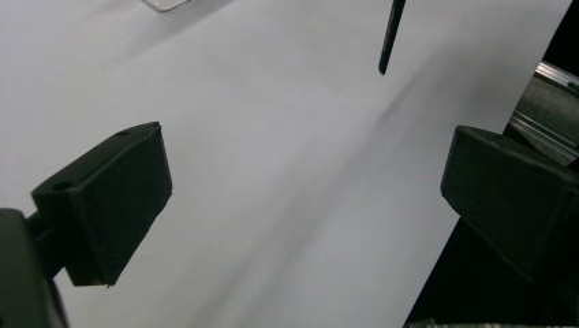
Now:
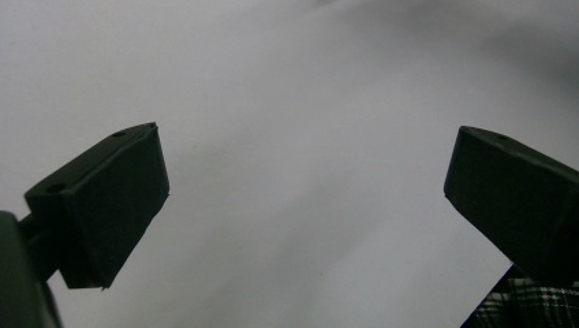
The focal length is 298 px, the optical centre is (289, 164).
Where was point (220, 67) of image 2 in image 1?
[27, 151]
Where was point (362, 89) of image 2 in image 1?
[219, 149]
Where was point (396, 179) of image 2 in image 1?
[259, 270]
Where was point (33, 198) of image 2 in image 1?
on the gripper
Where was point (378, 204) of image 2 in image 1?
[236, 312]
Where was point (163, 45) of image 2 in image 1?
out of view
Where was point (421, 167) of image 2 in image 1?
[288, 245]
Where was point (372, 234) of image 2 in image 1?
out of view
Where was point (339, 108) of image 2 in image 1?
[189, 183]
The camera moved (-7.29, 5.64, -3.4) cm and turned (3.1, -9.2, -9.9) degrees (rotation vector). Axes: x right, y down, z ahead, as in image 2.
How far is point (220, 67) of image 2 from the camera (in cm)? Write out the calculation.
In image 1: (27, 151)
Lens distortion: small
Without the rotation = (27, 151) rotated by (-3.1, 9.2, 9.9) degrees = (107, 132)
Disparity in x = 107 - 220 = -113 px
Pixels from centre = 107 - 289 = -182 px
Depth = (focal length · move right - pixels from centre · move ahead) / disparity = (298 · (-7.29) - (-182) · (-3.4)) / (-113) = (-2172.42 - 618.8) / (-113) = -2791.22 / (-113) = 24.7 cm
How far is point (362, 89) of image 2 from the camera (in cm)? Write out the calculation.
In image 1: (219, 149)
Lens distortion: small
Without the rotation = (219, 149) rotated by (-3.1, 9.2, 9.9) degrees = (270, 158)
Disparity in x = 270 - 362 = -92 px
Pixels from centre = 270 - 289 = -19 px
Depth = (focal length · move right - pixels from centre · move ahead) / disparity = (298 · (-7.29) - (-19) · (-3.4)) / (-92) = (-2172.42 - 64.6) / (-92) = -2237.02 / (-92) = 24.3 cm
